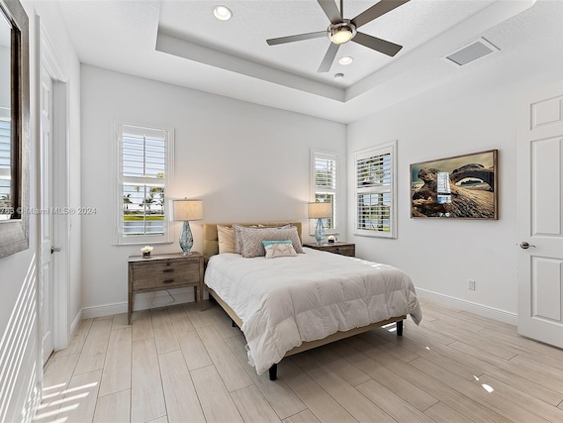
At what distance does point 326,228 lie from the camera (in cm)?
513

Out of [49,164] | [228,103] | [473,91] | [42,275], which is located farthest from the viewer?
[228,103]

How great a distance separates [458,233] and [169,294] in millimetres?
3810

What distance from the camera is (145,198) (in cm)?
361

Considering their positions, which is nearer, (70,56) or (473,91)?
(70,56)

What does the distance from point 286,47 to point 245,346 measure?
320 cm

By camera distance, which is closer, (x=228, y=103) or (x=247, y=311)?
(x=247, y=311)

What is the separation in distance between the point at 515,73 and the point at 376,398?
3508mm

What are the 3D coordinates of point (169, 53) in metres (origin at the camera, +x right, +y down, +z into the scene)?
(-1.20, -1.69, 3.04)

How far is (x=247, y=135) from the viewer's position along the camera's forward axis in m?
4.32

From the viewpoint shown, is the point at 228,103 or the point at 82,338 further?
the point at 228,103

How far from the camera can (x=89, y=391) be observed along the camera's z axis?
1976 millimetres

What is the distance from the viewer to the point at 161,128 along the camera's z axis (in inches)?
145

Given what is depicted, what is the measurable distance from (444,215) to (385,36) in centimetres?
228

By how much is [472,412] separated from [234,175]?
141 inches

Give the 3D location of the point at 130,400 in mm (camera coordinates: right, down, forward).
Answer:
(-1004, 1255, 1887)

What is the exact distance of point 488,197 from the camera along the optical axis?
3194 millimetres

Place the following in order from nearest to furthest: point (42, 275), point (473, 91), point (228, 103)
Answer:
point (42, 275) → point (473, 91) → point (228, 103)

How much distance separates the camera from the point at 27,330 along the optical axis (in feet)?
5.49

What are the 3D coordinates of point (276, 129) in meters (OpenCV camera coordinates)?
(-0.08, -1.34, 4.59)

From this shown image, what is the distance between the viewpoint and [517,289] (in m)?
2.84

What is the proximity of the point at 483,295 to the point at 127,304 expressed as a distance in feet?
14.0

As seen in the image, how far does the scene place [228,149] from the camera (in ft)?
13.6
